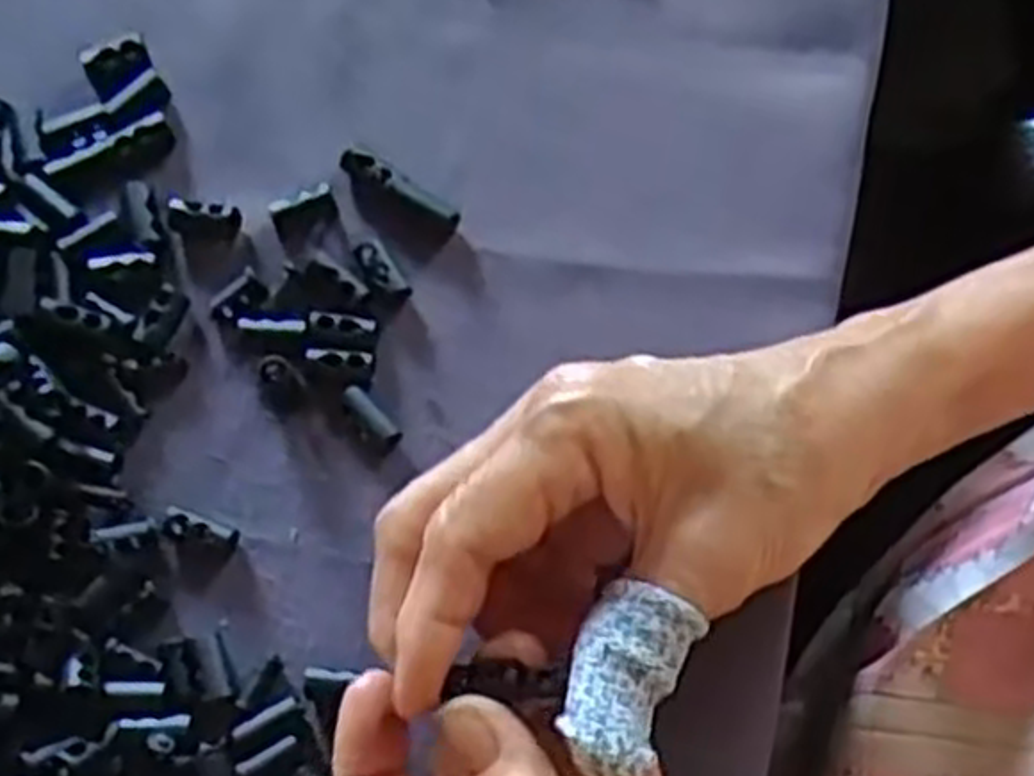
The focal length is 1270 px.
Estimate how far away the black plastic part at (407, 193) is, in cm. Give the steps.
Edge pixels: (341, 154), (453, 232)
Physical span ≈ 3.8 cm
Span in pixels = √((453 - 341)² + (232 - 154)²) = 136 px
Depth = focal length · physical span / span in pixels = 1270 · 3.8 / 136 = 35.5 cm
